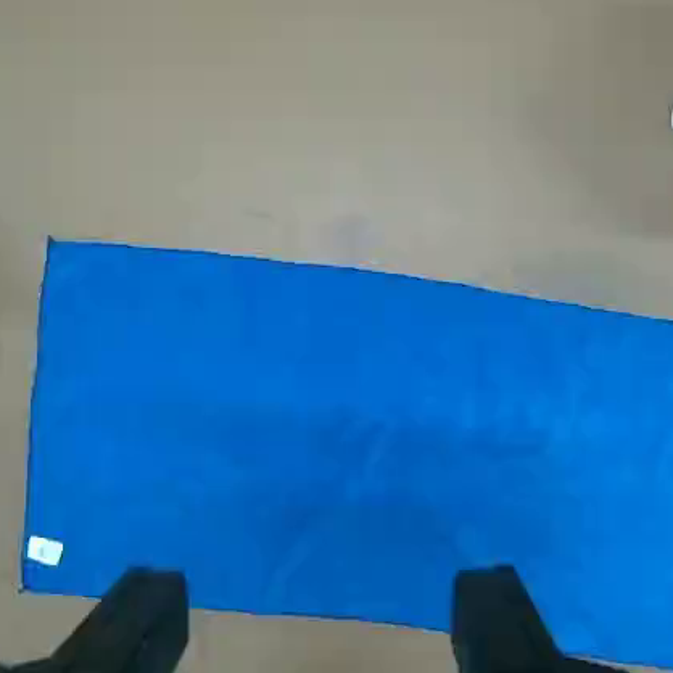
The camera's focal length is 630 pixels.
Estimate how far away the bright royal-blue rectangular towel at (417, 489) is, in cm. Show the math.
True span ≈ 33.8 cm
Endpoints: (401, 623), (442, 283)
Apparent span = sqrt((442 - 401)^2 + (623 - 283)^2) = 342 px
Distance from the camera = focal length * true span / apparent span = 630 * 33.8 / 342 = 62.3 cm
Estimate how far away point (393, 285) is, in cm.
58.2
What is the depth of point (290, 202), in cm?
57.7
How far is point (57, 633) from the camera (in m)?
0.620
